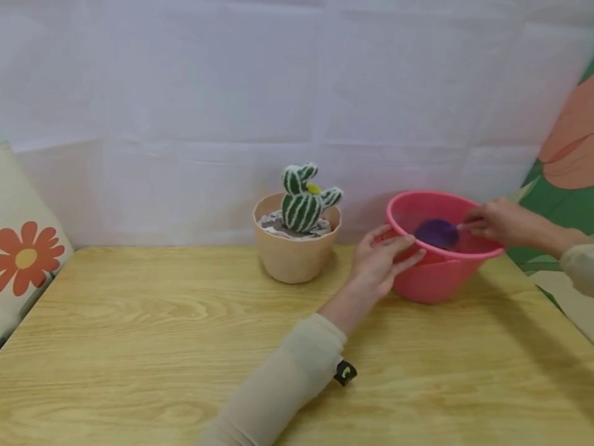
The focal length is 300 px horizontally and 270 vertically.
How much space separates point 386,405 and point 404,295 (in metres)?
0.22

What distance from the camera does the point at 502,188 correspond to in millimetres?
687

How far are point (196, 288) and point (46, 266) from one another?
0.30 metres

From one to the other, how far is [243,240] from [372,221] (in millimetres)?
308

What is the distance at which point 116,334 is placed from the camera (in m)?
0.50

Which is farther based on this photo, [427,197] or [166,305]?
[427,197]

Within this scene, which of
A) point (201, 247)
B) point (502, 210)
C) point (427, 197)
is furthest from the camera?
point (201, 247)

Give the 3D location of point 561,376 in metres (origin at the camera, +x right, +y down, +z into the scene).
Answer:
(0.437, 0.278, 0.506)

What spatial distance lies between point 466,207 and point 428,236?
0.379 feet

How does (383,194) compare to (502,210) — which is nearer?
(502,210)

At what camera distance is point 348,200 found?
66.6cm

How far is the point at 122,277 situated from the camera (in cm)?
60.4

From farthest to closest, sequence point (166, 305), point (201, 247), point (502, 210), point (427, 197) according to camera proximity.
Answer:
point (201, 247) > point (427, 197) > point (166, 305) > point (502, 210)

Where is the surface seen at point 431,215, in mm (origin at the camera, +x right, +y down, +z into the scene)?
(285, -17, 645)

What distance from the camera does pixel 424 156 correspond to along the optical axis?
2.026ft

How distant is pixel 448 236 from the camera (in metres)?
0.65

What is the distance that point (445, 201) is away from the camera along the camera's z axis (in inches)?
23.93

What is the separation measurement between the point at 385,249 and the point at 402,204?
7.86 inches

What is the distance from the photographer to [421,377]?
488mm

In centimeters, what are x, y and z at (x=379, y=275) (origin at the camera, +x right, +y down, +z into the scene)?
(12.2, 8.5, 44.8)

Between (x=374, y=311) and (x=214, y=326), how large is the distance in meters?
0.30

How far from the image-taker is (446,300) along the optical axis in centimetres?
61.8
